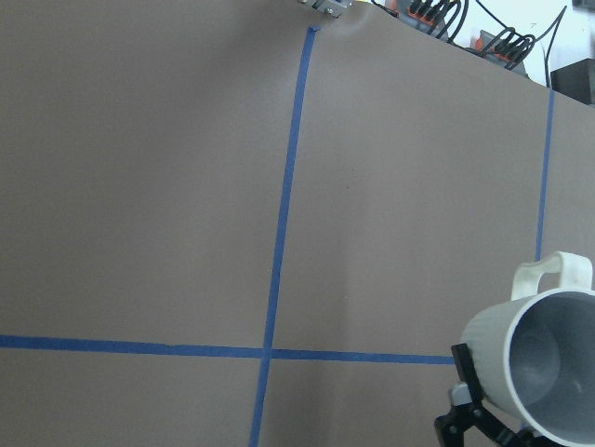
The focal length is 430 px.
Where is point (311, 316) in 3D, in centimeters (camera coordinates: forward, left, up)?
(46.1, -1.5, -9.6)

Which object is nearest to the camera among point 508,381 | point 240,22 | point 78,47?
point 508,381

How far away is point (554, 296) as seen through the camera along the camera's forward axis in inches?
11.65

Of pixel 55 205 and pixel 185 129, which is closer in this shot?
pixel 55 205

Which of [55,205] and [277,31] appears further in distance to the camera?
[277,31]

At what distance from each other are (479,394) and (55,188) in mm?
364

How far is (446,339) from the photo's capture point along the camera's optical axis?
53.8 centimetres

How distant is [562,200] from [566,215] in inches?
0.93

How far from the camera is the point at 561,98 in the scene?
0.648 meters

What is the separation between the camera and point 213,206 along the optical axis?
420mm

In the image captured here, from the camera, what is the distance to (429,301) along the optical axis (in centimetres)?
52.9

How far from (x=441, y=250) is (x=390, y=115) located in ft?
0.585

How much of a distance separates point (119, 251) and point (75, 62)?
0.168 m

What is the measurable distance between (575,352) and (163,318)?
33.3 cm

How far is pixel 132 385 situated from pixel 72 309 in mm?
85

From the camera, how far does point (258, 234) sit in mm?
438

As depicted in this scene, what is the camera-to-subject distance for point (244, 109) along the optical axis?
17.19 inches

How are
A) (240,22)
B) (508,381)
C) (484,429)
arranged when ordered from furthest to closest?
(240,22), (484,429), (508,381)

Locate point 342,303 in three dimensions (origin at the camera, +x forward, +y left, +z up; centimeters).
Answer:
(47.7, -4.9, -8.5)

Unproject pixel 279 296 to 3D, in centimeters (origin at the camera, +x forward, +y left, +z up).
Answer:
(44.5, 1.9, -7.3)

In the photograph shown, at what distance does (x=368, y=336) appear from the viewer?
1.607 ft

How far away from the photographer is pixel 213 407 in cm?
41.2

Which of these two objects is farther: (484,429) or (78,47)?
(78,47)
